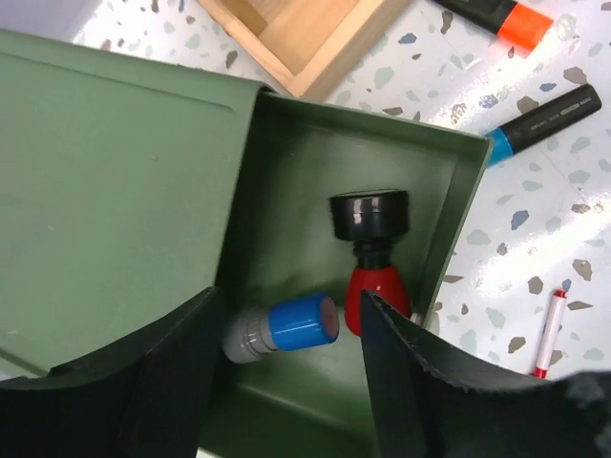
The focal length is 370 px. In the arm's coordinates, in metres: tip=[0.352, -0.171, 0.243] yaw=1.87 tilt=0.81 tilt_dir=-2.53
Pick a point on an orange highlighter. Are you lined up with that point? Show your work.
Orange highlighter: pixel (512, 21)
Spot straight below the gripper: (337, 263)
Error right in the picture ~ 0.113 m
Error up in the picture ~ 0.184 m
Picture right, in the arm's axes = (cos(yaw), sin(yaw)) = (cos(1.87), sin(1.87)) = (-0.295, 0.956)
Picture up, in the arm's axes = (-sin(yaw), cos(yaw)) = (-0.956, -0.295)
Move = error right * picture right + error up * picture up = 0.113 * (-0.295, 0.956) + 0.184 * (-0.956, -0.295) = (-0.209, 0.054) m
Target = tip + move = (0.352, -0.171) + (-0.209, 0.054) = (0.143, -0.117) m
Length of the move = sqrt((-0.209)**2 + 0.054**2) = 0.216 m
Lined up (within 0.02 m)? 0.216 >= 0.02, so no
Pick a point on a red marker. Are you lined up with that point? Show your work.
Red marker: pixel (558, 300)
Spot straight below the gripper: (337, 263)
Error right in the picture ~ 0.162 m
Error up in the picture ~ -0.048 m
Picture right, in the arm's axes = (cos(yaw), sin(yaw)) = (cos(1.87), sin(1.87)) = (-0.295, 0.956)
Picture up, in the arm's axes = (-sin(yaw), cos(yaw)) = (-0.956, -0.295)
Move = error right * picture right + error up * picture up = 0.162 * (-0.295, 0.956) + (-0.048) * (-0.956, -0.295) = (-0.002, 0.169) m
Target = tip + move = (0.352, -0.171) + (-0.002, 0.169) = (0.350, -0.002) m
Length of the move = sqrt((-0.002)**2 + 0.169**2) = 0.169 m
Lined up (within 0.02 m)? 0.169 >= 0.02, so no
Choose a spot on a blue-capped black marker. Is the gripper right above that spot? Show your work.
Blue-capped black marker: pixel (550, 118)
Spot straight below the gripper: (337, 263)
Error right in the picture ~ 0.145 m
Error up in the picture ~ 0.104 m
Picture right, in the arm's axes = (cos(yaw), sin(yaw)) = (cos(1.87), sin(1.87)) = (-0.295, 0.956)
Picture up, in the arm's axes = (-sin(yaw), cos(yaw)) = (-0.956, -0.295)
Move = error right * picture right + error up * picture up = 0.145 * (-0.295, 0.956) + 0.104 * (-0.956, -0.295) = (-0.142, 0.108) m
Target = tip + move = (0.352, -0.171) + (-0.142, 0.108) = (0.210, -0.063) m
Length of the move = sqrt((-0.142)**2 + 0.108**2) = 0.178 m
Lined up (within 0.02 m)? 0.178 >= 0.02, so no
